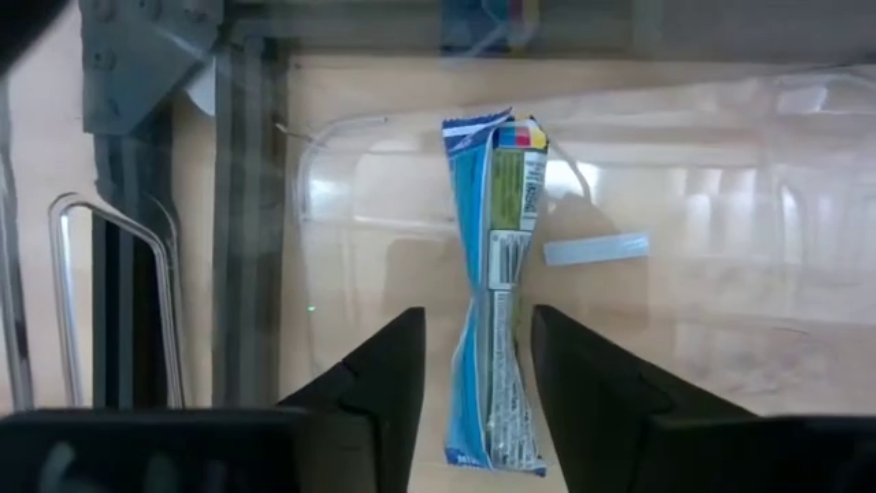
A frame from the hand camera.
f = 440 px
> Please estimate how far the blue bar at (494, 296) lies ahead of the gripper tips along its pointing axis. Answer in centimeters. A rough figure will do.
3 cm forward.
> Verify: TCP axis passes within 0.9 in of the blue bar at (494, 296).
yes
